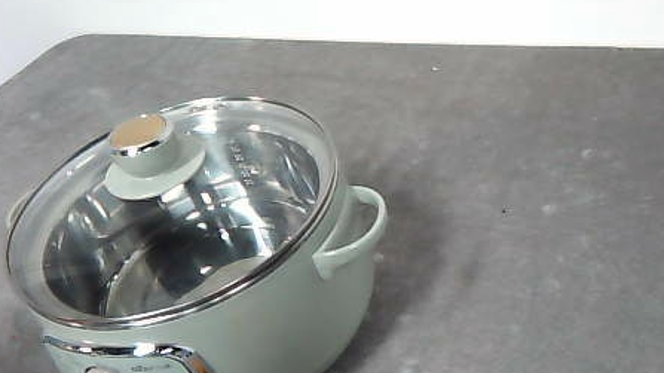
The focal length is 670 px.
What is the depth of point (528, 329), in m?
0.510
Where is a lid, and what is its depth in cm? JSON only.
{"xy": [104, 248], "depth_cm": 52.7}
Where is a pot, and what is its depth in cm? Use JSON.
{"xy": [190, 263], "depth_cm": 57.2}
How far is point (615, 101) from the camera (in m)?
0.685
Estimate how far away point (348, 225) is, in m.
0.459
